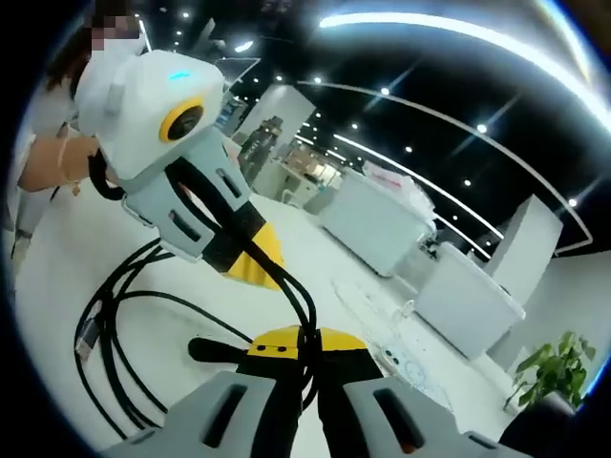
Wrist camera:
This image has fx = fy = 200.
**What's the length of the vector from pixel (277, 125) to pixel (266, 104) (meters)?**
About 5.05 meters

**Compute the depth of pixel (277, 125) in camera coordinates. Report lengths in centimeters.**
About 45 centimeters

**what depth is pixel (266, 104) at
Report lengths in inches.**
About 172 inches

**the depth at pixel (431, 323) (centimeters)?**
About 53 centimeters

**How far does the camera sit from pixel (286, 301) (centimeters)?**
About 28 centimeters

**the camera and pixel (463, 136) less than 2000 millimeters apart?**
No

